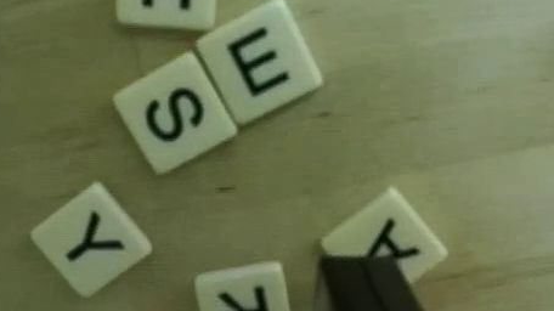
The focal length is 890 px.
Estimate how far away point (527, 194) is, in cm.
17.9
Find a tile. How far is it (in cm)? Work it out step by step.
Pixel: (91, 239)
Endpoints: (63, 205), (118, 275)
Span in the image = sqrt((118 - 63)**2 + (275 - 205)**2) = 89 px
Physical span ~ 1.9 cm
Depth = focal length * physical span / span in the image = 890 * 1.9 / 89 = 19.0 cm
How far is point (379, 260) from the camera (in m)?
0.17
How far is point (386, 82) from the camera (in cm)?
17.4
